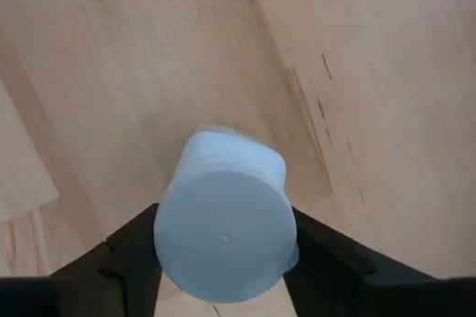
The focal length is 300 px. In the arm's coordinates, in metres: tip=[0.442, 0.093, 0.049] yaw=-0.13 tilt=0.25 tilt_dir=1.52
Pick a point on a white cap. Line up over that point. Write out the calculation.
White cap: at (226, 228)
Going straight down, the gripper lands at: (223, 214)
Gap right in the image ~ -0.002 m
Gap up in the image ~ 0.005 m, after correcting for the viewing angle (in raw pixels, the point is below the landing spot)
Image right, in the arm's axes = (cos(yaw), sin(yaw)) = (cos(-0.13), sin(-0.13)) = (0.992, -0.130)
Image up, in the arm's axes = (-sin(yaw), cos(yaw)) = (0.130, 0.992)
Move = gap right * image right + gap up * image up = -0.002 * (0.992, -0.130) + 0.005 * (0.130, 0.992) = (-0.001, 0.005) m
Goal = tip + move = (0.442, 0.093) + (-0.001, 0.005) = (0.441, 0.098) m
Distance to move = sqrt((-0.001)**2 + 0.005**2) = 0.005 m
Lined up before moving (within 0.02 m)? 0.005 < 0.02, so yes
